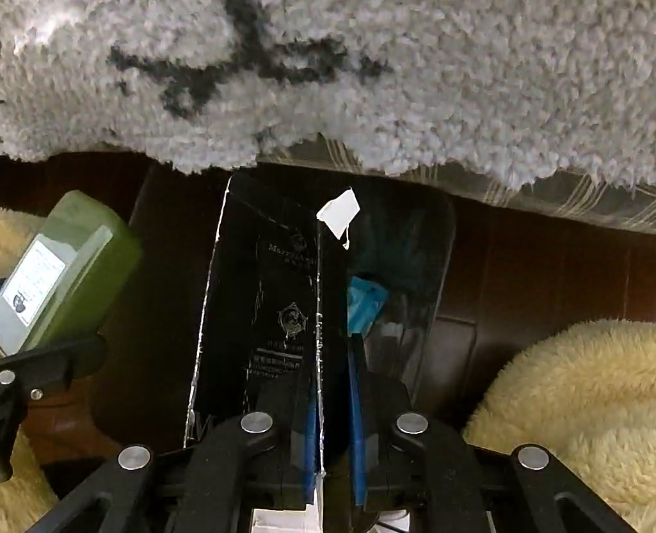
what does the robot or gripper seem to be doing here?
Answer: picking up or placing a box
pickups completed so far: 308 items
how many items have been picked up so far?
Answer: 308 items have been picked up so far.
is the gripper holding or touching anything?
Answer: yeah, its jaws look to be on the side of a black box with worn white edges.
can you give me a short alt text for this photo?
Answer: a black gripper with blue pads closes around the edge of a dark box near a fluffy grey rug and a wooden floor.
What depth does the camera see the black carton located at (x=265, y=317) at?
Answer: approximately 0.127 metres
what is distance of point (x=456, y=75) to the camera
Answer: approximately 0.088 metres
